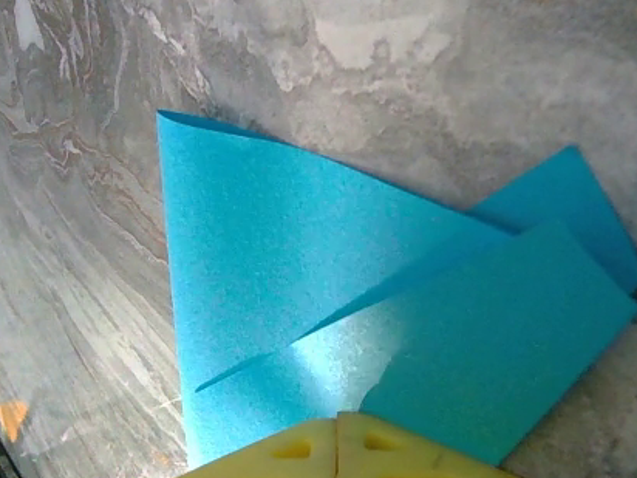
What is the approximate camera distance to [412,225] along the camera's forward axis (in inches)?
2.82

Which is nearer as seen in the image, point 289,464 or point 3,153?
point 289,464

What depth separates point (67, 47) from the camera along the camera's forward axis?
14.5 centimetres

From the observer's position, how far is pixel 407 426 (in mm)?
82

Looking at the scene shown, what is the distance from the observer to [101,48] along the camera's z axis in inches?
5.13

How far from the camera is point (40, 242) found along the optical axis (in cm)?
21.4

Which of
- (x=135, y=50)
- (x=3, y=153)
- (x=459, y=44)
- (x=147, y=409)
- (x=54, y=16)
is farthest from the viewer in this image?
(x=3, y=153)

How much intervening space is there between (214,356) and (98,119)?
0.210 ft

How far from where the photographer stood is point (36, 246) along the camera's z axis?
0.729 feet

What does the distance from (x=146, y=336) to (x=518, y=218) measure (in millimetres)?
119

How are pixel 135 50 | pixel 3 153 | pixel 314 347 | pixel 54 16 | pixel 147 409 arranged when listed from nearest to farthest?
pixel 314 347 < pixel 135 50 < pixel 54 16 < pixel 147 409 < pixel 3 153

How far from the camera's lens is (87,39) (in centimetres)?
13.5

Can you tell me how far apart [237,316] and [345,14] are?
0.188ft

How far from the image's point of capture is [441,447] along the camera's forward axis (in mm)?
78

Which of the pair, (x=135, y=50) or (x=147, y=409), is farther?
(x=147, y=409)

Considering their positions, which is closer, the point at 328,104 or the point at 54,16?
the point at 328,104

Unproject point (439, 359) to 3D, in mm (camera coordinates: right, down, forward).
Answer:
(15, 15, 74)

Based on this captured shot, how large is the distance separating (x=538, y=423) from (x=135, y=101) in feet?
0.319

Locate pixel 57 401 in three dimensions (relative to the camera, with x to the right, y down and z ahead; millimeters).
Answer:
(-114, 71, 268)

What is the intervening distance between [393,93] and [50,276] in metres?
0.184

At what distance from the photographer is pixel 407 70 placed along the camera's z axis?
67 mm

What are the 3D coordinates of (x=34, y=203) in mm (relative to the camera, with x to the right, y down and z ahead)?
(-97, -12, 208)
